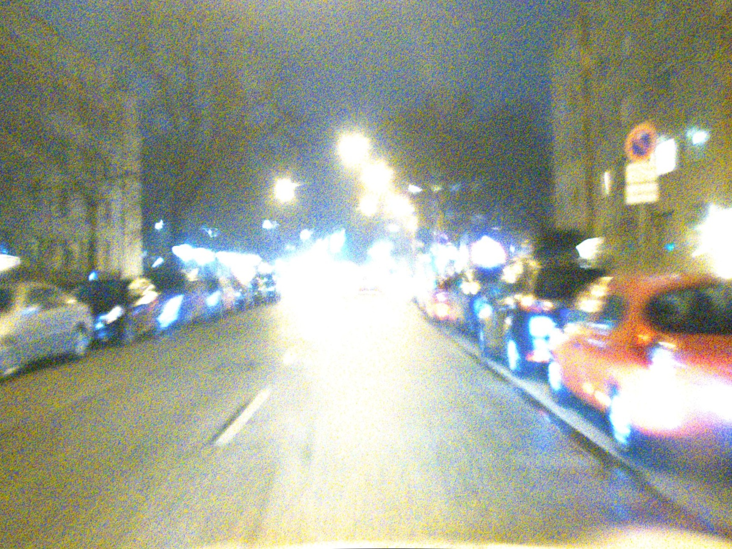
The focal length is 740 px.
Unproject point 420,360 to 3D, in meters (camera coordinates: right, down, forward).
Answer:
(0.98, 1.48, 13.24)

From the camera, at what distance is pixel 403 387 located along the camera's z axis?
32.9ft

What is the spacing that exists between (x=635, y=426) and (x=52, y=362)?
1085cm

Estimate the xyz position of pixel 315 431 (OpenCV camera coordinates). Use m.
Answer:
(-0.50, 1.48, 7.33)

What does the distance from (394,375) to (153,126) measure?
1842 cm

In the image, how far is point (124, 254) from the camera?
214 feet

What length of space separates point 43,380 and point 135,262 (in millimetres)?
57965

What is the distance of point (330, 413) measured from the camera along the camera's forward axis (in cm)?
814

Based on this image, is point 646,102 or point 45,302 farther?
point 646,102

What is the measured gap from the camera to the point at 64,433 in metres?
7.08

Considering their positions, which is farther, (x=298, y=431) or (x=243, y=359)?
(x=243, y=359)

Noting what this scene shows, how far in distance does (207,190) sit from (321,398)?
34.7 metres

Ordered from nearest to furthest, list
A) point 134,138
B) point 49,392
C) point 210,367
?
point 49,392, point 210,367, point 134,138

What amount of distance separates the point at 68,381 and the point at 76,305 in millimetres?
3484

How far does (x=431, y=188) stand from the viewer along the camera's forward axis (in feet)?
108

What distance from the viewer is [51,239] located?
44.0m

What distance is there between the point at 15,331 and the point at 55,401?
289cm

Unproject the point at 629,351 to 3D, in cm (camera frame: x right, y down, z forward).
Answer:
(218, 61, 606)

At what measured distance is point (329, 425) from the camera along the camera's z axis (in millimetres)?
7743

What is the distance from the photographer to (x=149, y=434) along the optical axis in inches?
280

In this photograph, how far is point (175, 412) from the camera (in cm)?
801

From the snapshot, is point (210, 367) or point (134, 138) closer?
point (210, 367)

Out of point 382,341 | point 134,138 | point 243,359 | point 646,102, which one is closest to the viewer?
point 243,359
